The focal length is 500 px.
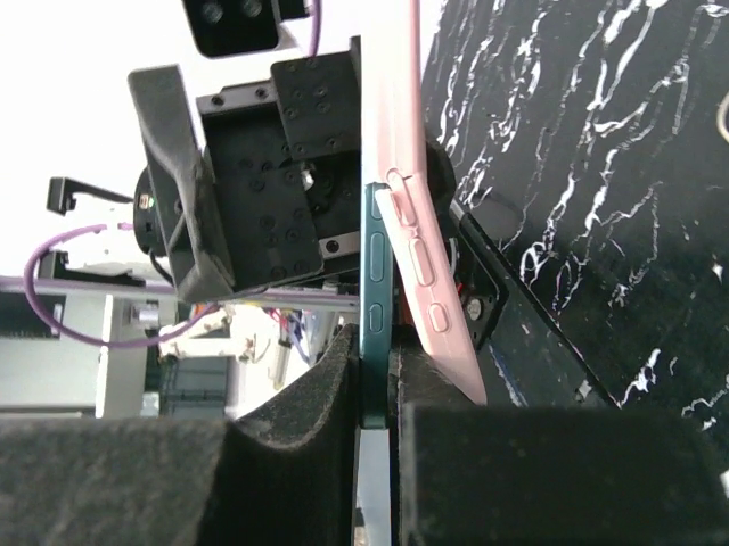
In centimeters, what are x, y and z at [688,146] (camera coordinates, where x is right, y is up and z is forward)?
(16.9, 6.6, 24.3)

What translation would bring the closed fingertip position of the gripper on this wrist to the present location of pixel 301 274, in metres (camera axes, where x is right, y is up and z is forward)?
(-0.031, 0.018, 0.065)

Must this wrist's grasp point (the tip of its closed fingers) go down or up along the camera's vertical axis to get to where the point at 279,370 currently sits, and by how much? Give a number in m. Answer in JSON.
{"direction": "down", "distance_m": 0.264}

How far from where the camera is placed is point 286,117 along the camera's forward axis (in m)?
0.221

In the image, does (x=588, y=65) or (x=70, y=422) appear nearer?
(x=70, y=422)

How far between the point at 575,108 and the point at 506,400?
227 millimetres

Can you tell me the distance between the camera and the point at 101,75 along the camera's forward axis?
624 mm

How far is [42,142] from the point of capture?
655 millimetres

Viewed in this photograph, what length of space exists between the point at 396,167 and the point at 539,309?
0.285 metres

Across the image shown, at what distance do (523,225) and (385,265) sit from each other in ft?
0.991

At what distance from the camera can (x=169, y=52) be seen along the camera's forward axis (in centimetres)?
62.0

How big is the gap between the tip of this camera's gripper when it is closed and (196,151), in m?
0.096

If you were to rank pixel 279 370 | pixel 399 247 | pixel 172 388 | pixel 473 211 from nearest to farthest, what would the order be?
pixel 399 247, pixel 473 211, pixel 279 370, pixel 172 388

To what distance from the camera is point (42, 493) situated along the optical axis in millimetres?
32

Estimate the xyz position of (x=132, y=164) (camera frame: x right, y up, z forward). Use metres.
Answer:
(-0.308, 0.145, 0.684)

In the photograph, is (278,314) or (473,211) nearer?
(473,211)

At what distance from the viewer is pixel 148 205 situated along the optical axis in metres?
0.290

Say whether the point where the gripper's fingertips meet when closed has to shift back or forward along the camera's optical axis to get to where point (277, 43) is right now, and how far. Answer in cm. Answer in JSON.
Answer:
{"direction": "forward", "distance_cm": 10.0}

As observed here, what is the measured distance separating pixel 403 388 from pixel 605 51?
0.313 m

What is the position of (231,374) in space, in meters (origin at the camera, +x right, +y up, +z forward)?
(-0.699, -0.543, 2.682)

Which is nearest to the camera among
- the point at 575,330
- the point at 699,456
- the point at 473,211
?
the point at 699,456

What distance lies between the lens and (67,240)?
43.1 cm

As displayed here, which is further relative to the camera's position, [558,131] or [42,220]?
[42,220]

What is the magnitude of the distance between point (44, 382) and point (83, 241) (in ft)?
10.298

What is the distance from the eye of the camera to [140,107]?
202mm

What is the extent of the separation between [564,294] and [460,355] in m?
0.252

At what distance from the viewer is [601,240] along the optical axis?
0.981ft
